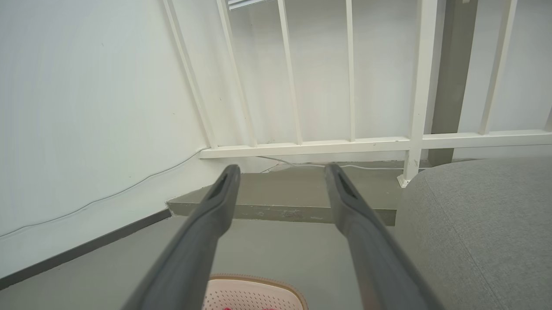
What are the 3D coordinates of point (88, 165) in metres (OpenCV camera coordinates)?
(-0.685, 0.039, 0.756)

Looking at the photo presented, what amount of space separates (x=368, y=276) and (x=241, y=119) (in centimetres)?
97.5

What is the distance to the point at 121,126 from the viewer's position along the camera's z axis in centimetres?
77.1

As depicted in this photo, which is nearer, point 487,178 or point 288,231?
point 487,178

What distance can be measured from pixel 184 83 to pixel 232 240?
63.1 centimetres

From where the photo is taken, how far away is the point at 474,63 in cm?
70.9

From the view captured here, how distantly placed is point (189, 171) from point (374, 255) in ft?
3.233

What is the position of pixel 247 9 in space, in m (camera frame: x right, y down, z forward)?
(-0.114, -0.592, 0.846)

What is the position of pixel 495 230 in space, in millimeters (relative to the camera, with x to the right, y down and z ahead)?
(293, 102, 270)

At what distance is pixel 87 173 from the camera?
30.01 inches

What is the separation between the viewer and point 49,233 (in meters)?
0.754

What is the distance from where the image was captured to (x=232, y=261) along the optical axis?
696mm

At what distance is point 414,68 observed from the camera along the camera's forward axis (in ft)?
2.065

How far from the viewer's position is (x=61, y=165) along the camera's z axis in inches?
28.05

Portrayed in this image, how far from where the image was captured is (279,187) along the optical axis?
906mm

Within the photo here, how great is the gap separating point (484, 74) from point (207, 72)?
3.336ft

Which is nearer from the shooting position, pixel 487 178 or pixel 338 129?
pixel 487 178

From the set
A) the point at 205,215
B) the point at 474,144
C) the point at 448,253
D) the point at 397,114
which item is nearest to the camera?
the point at 205,215

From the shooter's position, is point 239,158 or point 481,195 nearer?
point 481,195

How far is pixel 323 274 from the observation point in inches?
23.75

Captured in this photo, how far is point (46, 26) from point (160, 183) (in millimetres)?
630

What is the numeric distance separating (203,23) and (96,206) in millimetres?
825

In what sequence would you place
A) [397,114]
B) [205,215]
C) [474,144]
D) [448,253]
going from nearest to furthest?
[205,215]
[448,253]
[474,144]
[397,114]
